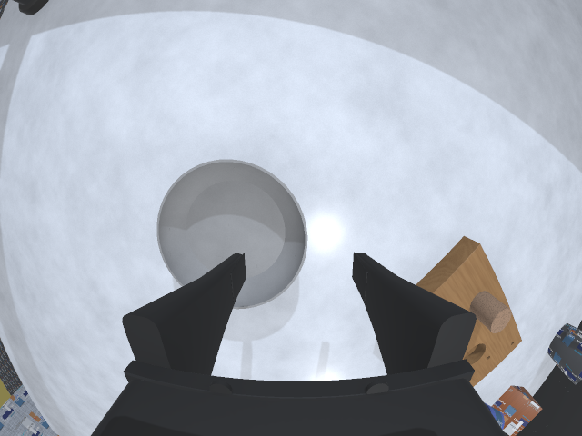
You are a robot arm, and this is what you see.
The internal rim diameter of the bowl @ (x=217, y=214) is 106 millimeters.
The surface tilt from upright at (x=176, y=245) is 39 degrees.
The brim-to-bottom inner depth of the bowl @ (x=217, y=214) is 22 millimeters.
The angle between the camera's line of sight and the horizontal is 78 degrees.
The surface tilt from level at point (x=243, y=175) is 47 degrees.
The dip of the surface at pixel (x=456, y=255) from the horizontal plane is 90 degrees.
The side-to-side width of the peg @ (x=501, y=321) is 26 millimeters.
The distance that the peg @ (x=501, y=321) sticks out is 35 millimeters.
